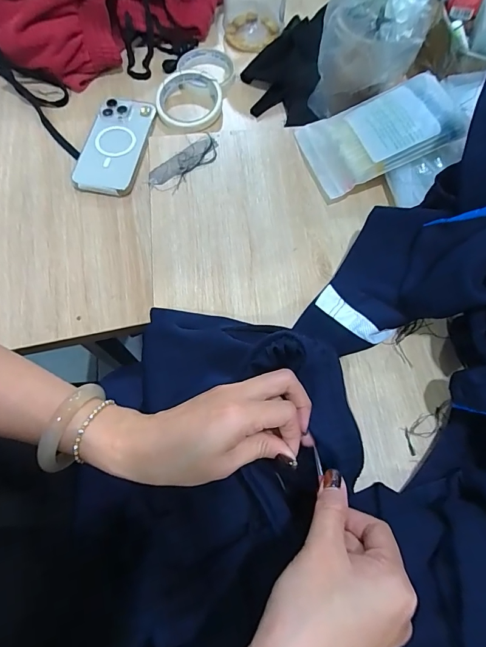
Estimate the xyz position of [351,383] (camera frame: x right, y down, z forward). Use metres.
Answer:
(0.109, 0.061, 0.383)

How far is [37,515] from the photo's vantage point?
0.306 m

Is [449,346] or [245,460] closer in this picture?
[245,460]

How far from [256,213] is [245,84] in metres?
0.265

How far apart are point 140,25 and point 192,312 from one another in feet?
1.603

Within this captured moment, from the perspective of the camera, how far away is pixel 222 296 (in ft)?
1.345

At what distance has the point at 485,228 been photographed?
317mm

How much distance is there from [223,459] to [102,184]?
1.317 feet

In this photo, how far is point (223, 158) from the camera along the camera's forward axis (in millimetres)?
479

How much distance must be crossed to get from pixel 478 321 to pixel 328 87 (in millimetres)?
341

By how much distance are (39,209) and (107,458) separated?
0.375 metres

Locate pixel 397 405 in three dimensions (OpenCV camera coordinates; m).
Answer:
(0.152, 0.081, 0.377)

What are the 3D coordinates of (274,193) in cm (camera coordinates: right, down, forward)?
(3.9, -15.9, 46.5)

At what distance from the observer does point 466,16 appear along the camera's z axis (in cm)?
49.4

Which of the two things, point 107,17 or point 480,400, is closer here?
point 480,400

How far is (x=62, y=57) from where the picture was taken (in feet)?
1.746

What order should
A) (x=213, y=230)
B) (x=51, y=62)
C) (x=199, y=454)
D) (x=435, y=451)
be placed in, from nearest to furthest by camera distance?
(x=199, y=454) → (x=435, y=451) → (x=213, y=230) → (x=51, y=62)

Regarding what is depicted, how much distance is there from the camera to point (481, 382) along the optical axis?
313mm

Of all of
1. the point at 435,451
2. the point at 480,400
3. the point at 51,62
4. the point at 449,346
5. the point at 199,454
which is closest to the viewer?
the point at 199,454

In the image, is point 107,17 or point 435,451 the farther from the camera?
point 107,17

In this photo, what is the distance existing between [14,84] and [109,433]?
1.842 feet

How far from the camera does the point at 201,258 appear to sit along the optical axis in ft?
1.405

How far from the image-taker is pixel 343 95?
47.9 centimetres
